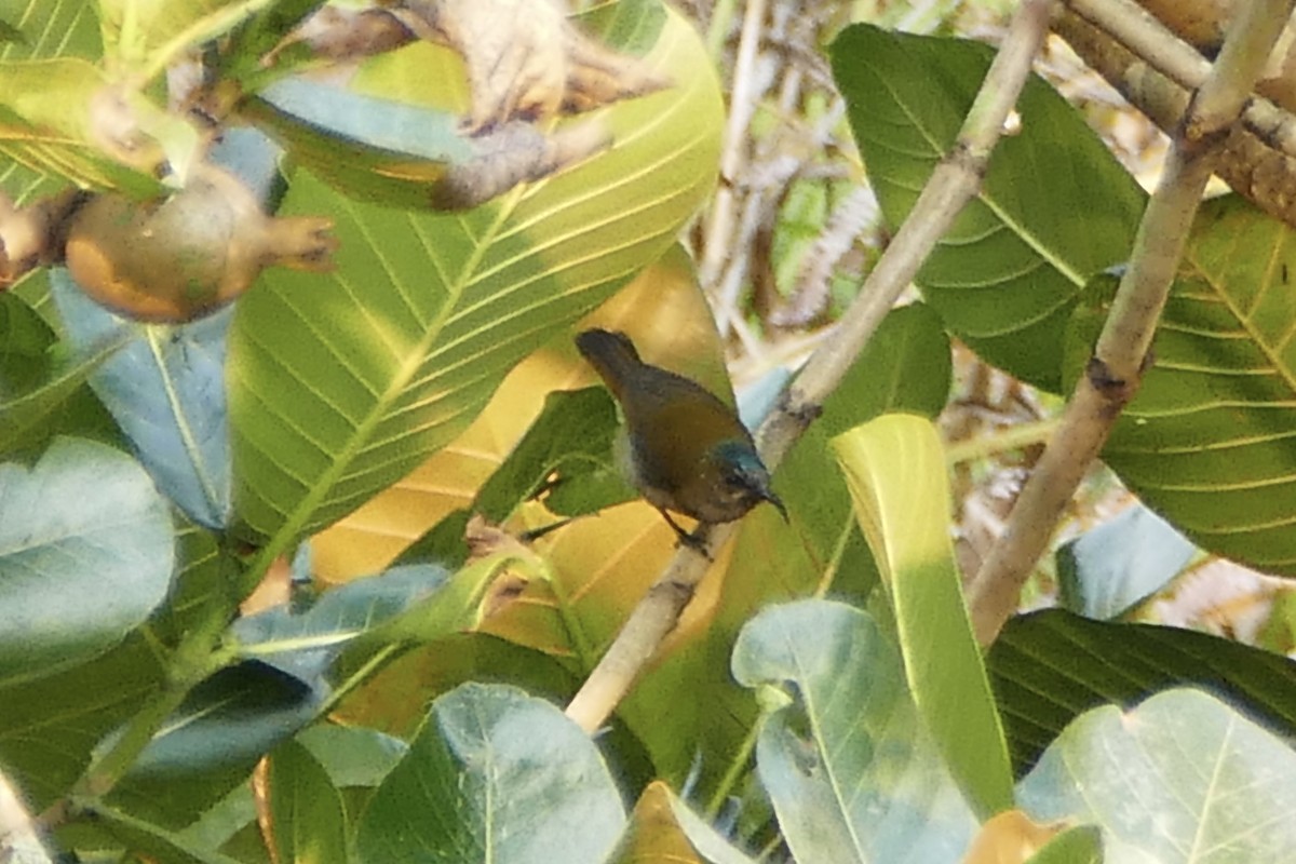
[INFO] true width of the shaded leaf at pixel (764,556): 96 millimetres
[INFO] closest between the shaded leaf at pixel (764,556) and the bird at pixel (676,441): the shaded leaf
